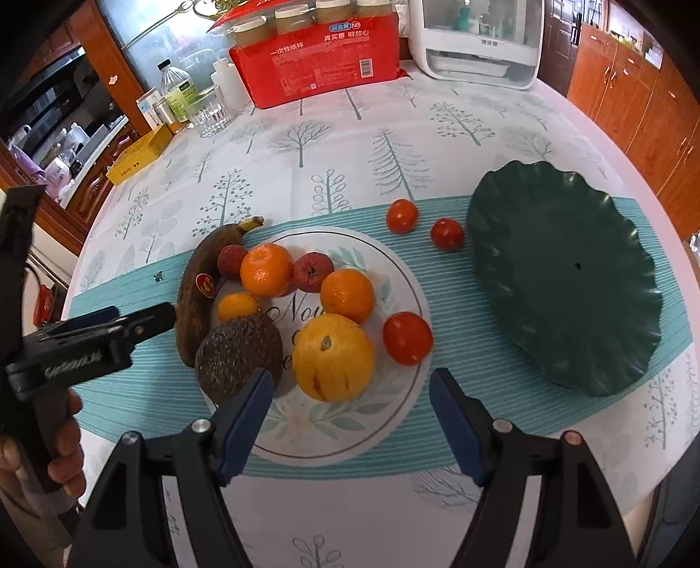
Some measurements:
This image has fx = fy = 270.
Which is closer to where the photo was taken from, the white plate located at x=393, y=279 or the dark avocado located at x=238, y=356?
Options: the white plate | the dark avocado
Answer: the dark avocado
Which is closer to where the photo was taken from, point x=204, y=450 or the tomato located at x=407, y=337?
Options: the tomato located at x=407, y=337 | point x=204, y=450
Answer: point x=204, y=450
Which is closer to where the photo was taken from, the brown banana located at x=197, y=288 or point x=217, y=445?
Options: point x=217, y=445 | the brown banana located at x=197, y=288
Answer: point x=217, y=445
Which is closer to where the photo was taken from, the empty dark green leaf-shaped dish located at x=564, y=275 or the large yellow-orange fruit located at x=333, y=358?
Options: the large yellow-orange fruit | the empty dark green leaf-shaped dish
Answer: the large yellow-orange fruit
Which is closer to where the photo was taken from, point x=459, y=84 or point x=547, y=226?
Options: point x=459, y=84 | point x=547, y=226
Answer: point x=547, y=226
